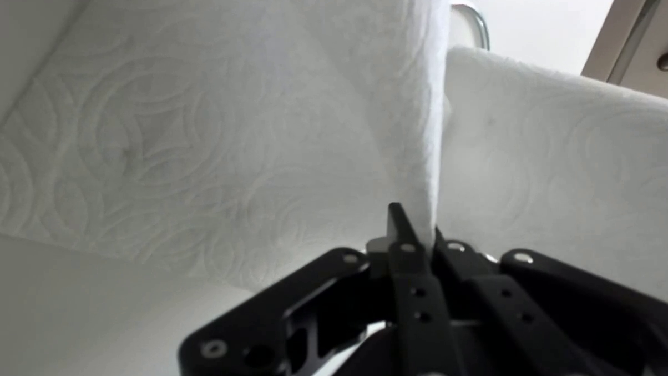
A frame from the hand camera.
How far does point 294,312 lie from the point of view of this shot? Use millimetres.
96 millimetres
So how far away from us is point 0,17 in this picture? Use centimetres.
10.6 centimetres
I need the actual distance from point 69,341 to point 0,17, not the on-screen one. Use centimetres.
12.8 centimetres
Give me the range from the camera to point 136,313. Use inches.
7.3 inches
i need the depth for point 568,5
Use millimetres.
336 millimetres
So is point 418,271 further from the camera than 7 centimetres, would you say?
yes
